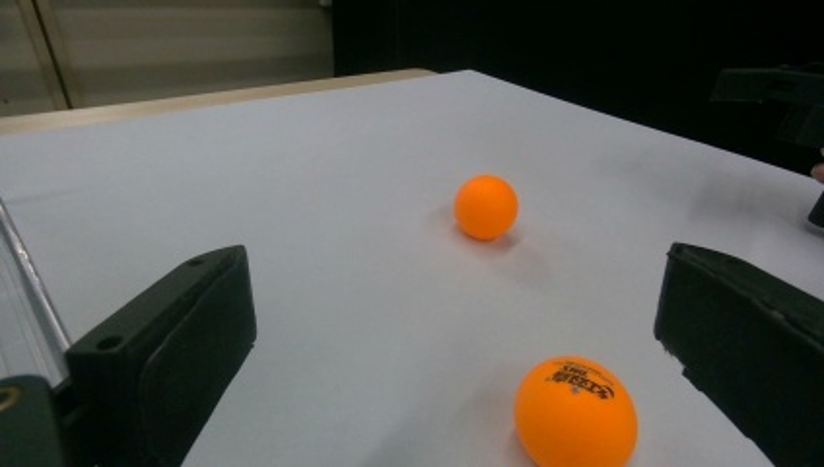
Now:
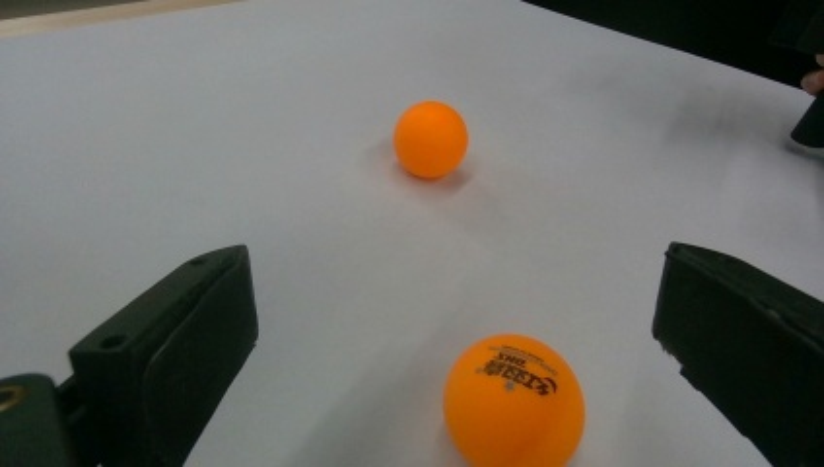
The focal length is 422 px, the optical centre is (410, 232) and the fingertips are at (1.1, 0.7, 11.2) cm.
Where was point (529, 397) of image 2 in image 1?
[592, 400]
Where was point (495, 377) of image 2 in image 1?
[563, 383]
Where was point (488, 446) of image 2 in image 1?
[557, 442]
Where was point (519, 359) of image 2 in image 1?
[581, 370]
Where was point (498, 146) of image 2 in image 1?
[541, 216]
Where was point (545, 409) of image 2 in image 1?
[605, 411]
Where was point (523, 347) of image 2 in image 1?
[583, 363]
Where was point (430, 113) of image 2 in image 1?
[487, 184]
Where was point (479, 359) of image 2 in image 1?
[547, 371]
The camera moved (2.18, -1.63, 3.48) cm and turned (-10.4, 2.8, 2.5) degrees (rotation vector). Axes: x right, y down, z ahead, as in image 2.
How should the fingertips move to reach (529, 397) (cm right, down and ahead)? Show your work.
Match in image 1: (592, 400)
Lens distortion: small
Corrected for the turn = (592, 400) rotated by (10.4, -2.8, -2.5) degrees = (565, 307)
Shift in y = 307 − 397 = -90 px
Pixels from centre = 307 − 232 = 75 px
Depth = (focal length × move down − pixels from centre × move ahead) ÷ shift = (422 × (-1.63) − 75 × 3.48) ÷ (-90) = (-687.86 − 261) ÷ (-90) = -948.86 ÷ (-90) = 10.5 cm
Right of the camera = (x − centre x) × depth ÷ focal length = (529 − 410) × 10.5 ÷ 422 = 3.0 cm
Down from the camera = (y − centre y) × depth ÷ focal length = (397 − 232) × 10.5 ÷ 422 = 4.1 cm
From the fingertips = (right, down, depth) − fingertips = (3.0, 4.1, 10.5) − (1.1, 0.7, 11.2) = (1.9, 3.4, -0.7) cm
Between the fingers? no
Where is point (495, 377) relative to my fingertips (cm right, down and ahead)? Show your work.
Match in image 1: (563, 383)
Lens distortion: small
Corrected for the turn = (563, 383) rotated by (10.4, -2.8, -2.5) degrees = (538, 293)
Shift in y = 293 − 377 = -84 px
Pixels from centre = 293 − 232 = 61 px
Depth = (focal length × move down − pixels from centre × move ahead) ÷ shift = (422 × (-1.63) − 61 × 3.48) ÷ (-84) = (-687.86 − 212.28) ÷ (-84) = -900.14 ÷ (-84) = 10.7 cm
Right of the camera = (x − centre x) × depth ÷ focal length = (495 − 410) × 10.7 ÷ 422 = 2.2 cm
Down from the camera = (y − centre y) × depth ÷ focal length = (377 − 232) × 10.7 ÷ 422 = 3.7 cm
From the fingertips = (right, down, depth) − fingertips = (2.2, 3.7, 10.7) − (1.1, 0.7, 11.2) = (1.1, 3.0, -0.5) cm
Between the fingers? no
